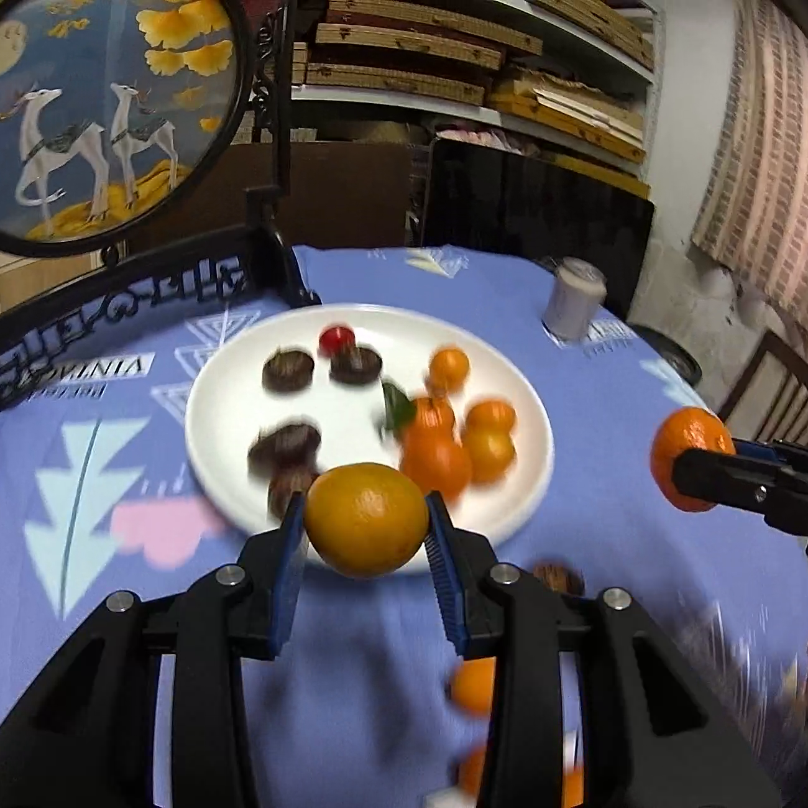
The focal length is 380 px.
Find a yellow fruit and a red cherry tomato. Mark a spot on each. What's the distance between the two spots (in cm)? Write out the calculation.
Yellow fruit: at (365, 511), depth ≈ 10.0 cm
Red cherry tomato: at (337, 337), depth ≈ 32.0 cm
Difference across the image ≈ 9.0 cm
Depth difference = 32.0 − 10.0 = 22.0 cm
Straight-line distance = √(difference across the image² + depth difference²) = √(9.0² + 22.0²) = 23.8 cm
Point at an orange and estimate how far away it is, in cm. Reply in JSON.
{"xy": [493, 413], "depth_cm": 25.4}
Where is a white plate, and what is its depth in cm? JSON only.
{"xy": [230, 408], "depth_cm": 26.6}
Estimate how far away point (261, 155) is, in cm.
85.7
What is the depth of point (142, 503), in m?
0.213
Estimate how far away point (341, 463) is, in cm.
25.1
